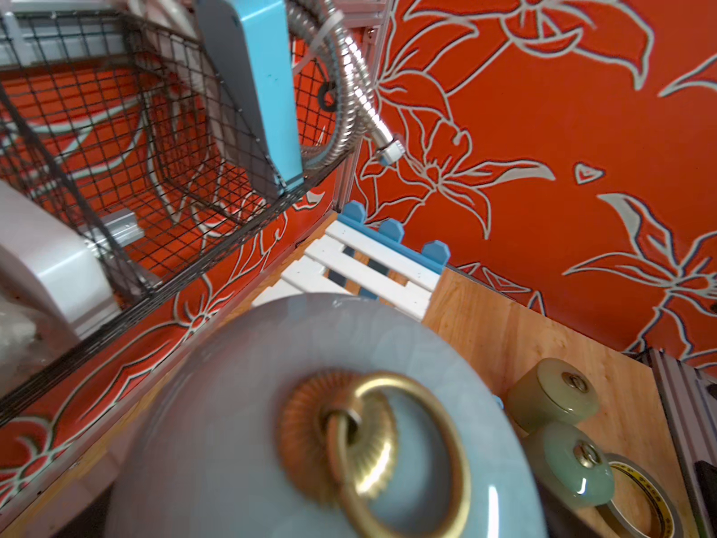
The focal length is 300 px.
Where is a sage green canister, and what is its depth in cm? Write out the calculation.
Pixel: (555, 395)
Edge pixels: (521, 427), (583, 374)
Size in the image = √((583 - 521)² + (427 - 374)²) = 82 px
Real size ≈ 11.1 cm
Distance = focal length × real size / size in the image = 300 × 11.1 / 82 = 40.6 cm
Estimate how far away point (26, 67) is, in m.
0.177
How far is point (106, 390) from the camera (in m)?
0.374
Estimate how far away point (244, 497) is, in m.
0.052
